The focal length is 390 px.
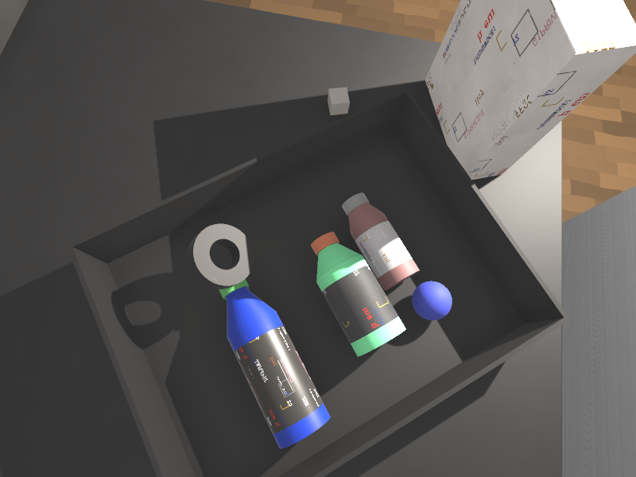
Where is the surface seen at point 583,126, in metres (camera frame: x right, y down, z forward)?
(1.030, -0.436, 1.525)

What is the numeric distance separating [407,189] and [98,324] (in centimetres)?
37.1

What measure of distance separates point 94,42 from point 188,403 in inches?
19.53

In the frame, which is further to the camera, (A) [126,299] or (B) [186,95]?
(B) [186,95]

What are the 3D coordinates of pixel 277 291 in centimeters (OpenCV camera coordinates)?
(-4.7, 6.1, 45.4)

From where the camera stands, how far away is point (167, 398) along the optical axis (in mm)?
417

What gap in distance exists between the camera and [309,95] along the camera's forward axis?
536 mm

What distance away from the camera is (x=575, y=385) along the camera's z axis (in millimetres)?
916

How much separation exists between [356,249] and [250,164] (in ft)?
0.522

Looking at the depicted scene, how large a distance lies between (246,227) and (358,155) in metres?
0.171

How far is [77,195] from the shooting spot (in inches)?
18.92

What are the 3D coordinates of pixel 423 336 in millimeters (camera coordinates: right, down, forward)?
(119, 111, 446)

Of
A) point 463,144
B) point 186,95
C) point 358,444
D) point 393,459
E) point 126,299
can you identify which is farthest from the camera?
point 186,95

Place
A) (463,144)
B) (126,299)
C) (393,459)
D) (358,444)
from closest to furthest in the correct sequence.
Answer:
(358,444)
(393,459)
(126,299)
(463,144)

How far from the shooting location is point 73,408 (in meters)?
0.413

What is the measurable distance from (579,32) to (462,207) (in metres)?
0.202

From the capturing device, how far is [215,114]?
521mm

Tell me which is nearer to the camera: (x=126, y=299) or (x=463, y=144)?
(x=126, y=299)

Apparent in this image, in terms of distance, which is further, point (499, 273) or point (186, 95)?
point (186, 95)

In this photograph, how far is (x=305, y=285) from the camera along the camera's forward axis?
1.501 feet

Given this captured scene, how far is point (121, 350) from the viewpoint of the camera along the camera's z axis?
376mm

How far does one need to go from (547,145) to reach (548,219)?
0.108 meters

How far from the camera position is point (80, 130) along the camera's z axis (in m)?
0.506
